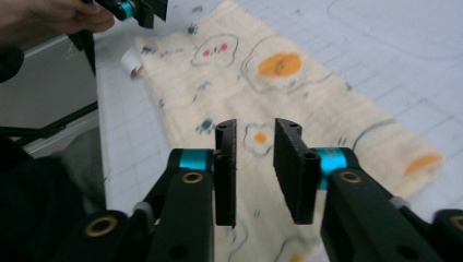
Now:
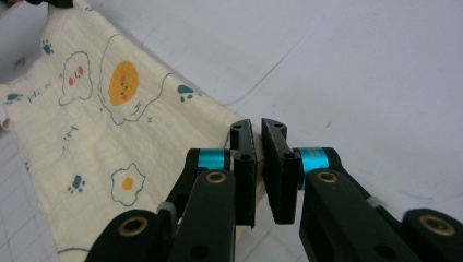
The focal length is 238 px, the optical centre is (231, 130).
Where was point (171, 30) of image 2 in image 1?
[359, 0]
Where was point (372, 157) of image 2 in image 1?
out of view
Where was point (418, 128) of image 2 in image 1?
out of view
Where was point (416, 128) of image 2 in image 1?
out of view
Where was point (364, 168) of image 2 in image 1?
out of view
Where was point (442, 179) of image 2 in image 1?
out of view
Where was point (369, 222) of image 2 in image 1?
on the gripper
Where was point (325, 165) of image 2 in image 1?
on the gripper
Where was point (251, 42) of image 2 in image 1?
out of view
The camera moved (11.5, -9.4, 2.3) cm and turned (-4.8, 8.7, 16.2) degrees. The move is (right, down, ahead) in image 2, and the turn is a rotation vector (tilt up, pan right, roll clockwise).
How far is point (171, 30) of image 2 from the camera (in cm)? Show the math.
Match in image 1: (359, 0)
Lens distortion: small
Without the rotation = (359, 0) rotated by (4.8, -8.7, -16.2) degrees = (279, -45)
Shift in x = 279 − 171 = 108 px
Pixels from centre = 279 − 231 = 48 px
Depth = (focal length × move right − pixels from centre × move ahead) ÷ shift = (238 × 11.5 − 48 × 2.3) ÷ 108 = (2737 − 110.4) ÷ 108 = 2626.6 ÷ 108 = 24.3 cm
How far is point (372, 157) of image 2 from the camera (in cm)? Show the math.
Match in image 1: out of view, so can't triangulate
Depth by eye ≈ 13.2 cm
